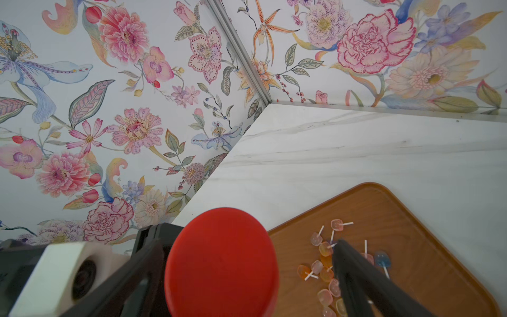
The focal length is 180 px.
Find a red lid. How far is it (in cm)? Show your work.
Location: (220, 279)
Edge pixels: (167, 262), (276, 262)
Apparent span = 276 - 167 = 109 px
True span ≈ 6.1 cm
Depth = focal length * true span / apparent span = 180 * 6.1 / 109 = 10.1 cm
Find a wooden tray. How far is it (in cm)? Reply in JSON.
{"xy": [428, 273], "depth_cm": 25.4}
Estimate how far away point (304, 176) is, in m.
0.473
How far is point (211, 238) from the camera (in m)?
0.105
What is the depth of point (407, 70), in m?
0.391
